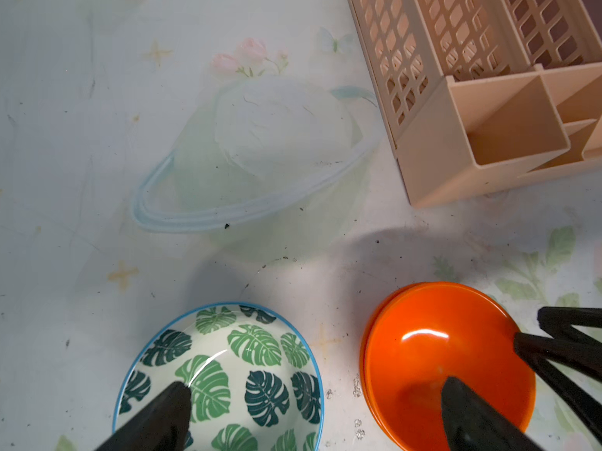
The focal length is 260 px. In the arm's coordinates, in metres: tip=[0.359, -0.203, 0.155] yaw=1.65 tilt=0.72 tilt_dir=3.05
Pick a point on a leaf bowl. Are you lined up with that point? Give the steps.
Leaf bowl: at (231, 348)
Where the gripper would land, going straight down: (297, 343)
Offset right in the image: about -0.049 m
Offset up in the image: about -0.008 m
Image right, in the arm's axes = (cos(yaw), sin(yaw)) = (cos(1.65), sin(1.65)) = (-0.079, 0.997)
Image up, in the arm's axes = (-sin(yaw), cos(yaw)) = (-0.997, -0.079)
Move = offset right * image right + offset up * image up = -0.049 * (-0.079, 0.997) + (-0.008) * (-0.997, -0.079) = (0.012, -0.048) m
Goal = tip + move = (0.359, -0.203) + (0.012, -0.048) = (0.371, -0.251) m
Length of the move = sqrt(0.012^2 + (-0.048)^2) = 0.049 m
Lined up (within 0.02 m)? 0.049 >= 0.02, so no
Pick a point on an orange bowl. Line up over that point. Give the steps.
Orange bowl: at (436, 332)
Where the gripper would land, going straight down: (297, 343)
Offset right in the image: about 0.113 m
Offset up in the image: about 0.002 m
Image right, in the arm's axes = (cos(yaw), sin(yaw)) = (cos(1.65), sin(1.65)) = (-0.079, 0.997)
Image up, in the arm's axes = (-sin(yaw), cos(yaw)) = (-0.997, -0.079)
Move = offset right * image right + offset up * image up = 0.113 * (-0.079, 0.997) + 0.002 * (-0.997, -0.079) = (-0.011, 0.113) m
Goal = tip + move = (0.359, -0.203) + (-0.011, 0.113) = (0.348, -0.090) m
Length of the move = sqrt((-0.011)^2 + 0.113^2) = 0.114 m
Lined up to begin with (within 0.02 m)? 0.114 >= 0.02, so no
